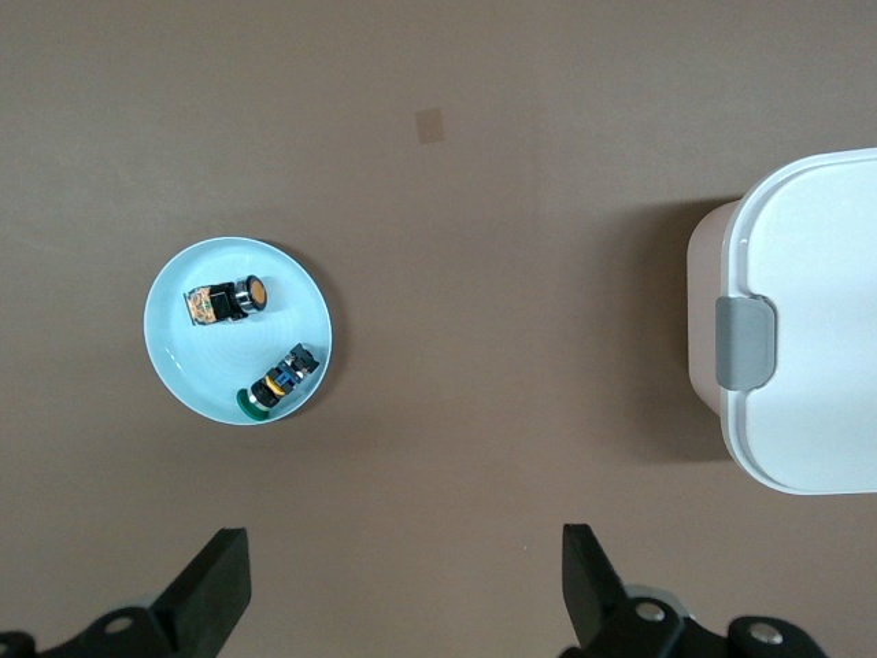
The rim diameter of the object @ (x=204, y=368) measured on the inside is 17.6 centimetres.
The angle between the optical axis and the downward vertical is 10°.
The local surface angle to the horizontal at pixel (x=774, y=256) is 0°.
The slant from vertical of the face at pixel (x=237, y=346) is 90°.
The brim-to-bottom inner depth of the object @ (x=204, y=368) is 1.6 centimetres.
